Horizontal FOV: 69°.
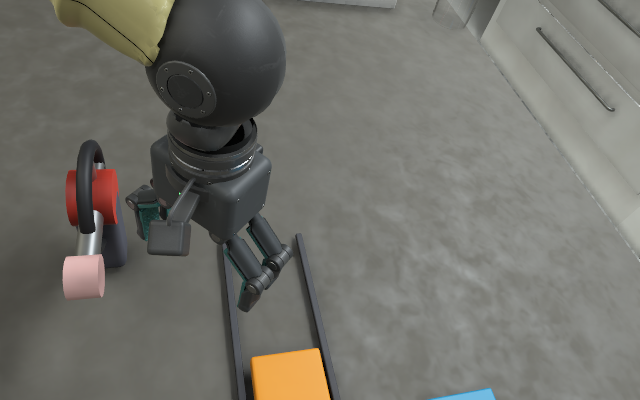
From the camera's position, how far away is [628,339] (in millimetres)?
750

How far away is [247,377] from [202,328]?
0.089 meters

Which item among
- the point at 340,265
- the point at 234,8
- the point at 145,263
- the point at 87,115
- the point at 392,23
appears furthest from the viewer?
the point at 392,23

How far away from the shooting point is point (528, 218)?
884 mm

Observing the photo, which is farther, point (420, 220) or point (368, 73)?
point (368, 73)

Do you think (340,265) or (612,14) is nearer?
(340,265)

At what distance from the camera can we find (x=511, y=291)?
2.507ft

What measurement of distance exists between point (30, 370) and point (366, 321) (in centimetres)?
42.9

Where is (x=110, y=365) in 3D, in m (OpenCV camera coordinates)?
(-0.256, 0.202, 0.567)

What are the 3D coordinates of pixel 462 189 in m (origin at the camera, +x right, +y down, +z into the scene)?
(0.276, -0.020, 0.898)

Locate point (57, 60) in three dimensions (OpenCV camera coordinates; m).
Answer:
(-0.509, -0.270, 0.899)

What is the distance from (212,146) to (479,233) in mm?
646

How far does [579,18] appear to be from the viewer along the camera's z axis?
7.460ft

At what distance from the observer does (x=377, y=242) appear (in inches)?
30.42

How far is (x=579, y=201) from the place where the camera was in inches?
37.27

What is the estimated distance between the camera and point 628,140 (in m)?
2.054

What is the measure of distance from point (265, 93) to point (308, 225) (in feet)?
1.643

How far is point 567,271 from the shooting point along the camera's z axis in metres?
0.817

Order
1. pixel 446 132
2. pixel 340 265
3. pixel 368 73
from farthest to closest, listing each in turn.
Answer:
pixel 368 73 → pixel 446 132 → pixel 340 265

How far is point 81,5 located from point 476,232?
73.3 centimetres

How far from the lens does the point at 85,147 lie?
20.61 inches

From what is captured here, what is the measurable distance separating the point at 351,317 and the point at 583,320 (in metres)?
0.393

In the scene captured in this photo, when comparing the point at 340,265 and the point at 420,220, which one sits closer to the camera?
the point at 340,265
